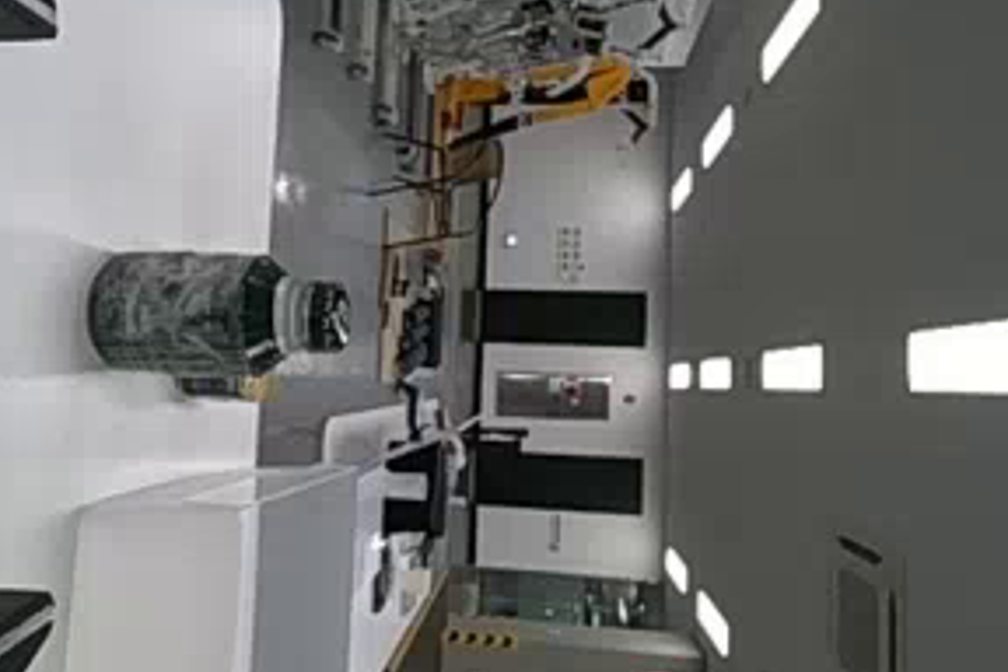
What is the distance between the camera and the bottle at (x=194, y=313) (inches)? Approx. 15.0 inches
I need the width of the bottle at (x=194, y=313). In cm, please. Approx. 6.2 centimetres
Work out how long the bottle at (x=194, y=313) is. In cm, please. Approx. 13.5 centimetres
